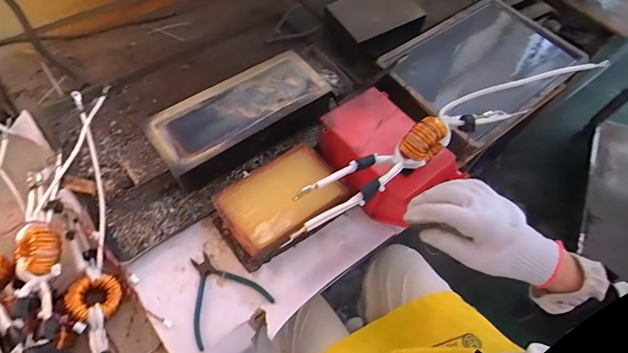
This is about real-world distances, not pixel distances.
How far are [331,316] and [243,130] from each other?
395mm

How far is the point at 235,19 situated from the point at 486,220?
851 mm

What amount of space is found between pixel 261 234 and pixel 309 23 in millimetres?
598

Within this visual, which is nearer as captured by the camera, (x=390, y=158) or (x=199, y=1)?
(x=390, y=158)

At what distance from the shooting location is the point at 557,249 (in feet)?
1.254

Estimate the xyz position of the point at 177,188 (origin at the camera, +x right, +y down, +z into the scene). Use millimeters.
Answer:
(-254, 22, 665)

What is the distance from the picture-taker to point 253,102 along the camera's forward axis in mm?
679

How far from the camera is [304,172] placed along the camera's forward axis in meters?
0.630

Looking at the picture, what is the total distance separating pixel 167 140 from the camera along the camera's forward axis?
62.9cm

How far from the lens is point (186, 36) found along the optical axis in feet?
2.994

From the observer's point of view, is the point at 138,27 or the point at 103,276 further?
the point at 138,27

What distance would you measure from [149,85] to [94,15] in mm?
308

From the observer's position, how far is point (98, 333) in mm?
529

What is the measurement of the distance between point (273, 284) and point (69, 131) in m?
0.526

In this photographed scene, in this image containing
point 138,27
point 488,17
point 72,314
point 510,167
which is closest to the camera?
point 72,314

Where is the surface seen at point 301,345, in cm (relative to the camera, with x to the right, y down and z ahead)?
(-2.3, 31.8, 67.1)

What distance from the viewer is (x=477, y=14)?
3.506 ft

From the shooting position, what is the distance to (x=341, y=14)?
0.898m

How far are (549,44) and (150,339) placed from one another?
1.084 metres

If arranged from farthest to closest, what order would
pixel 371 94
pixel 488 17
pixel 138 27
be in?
pixel 488 17 → pixel 138 27 → pixel 371 94

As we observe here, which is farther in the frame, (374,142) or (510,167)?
(510,167)

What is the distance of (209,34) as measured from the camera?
92.4 centimetres

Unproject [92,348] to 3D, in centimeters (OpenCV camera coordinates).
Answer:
(-32.0, 24.9, 51.5)
